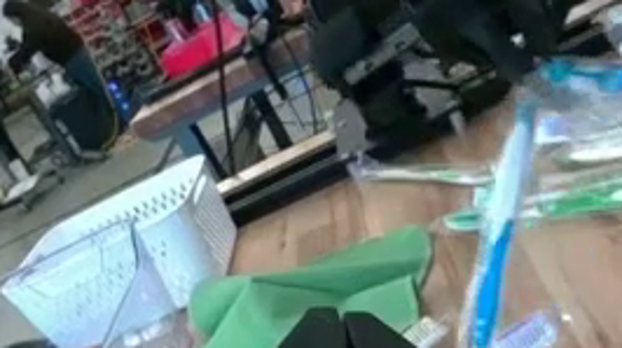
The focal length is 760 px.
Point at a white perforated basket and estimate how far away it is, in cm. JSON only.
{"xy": [66, 288], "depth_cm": 66.4}
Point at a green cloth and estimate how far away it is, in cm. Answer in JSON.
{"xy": [249, 309], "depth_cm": 53.2}
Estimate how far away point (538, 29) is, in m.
0.386
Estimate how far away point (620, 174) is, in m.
0.500
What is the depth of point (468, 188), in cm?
61.1
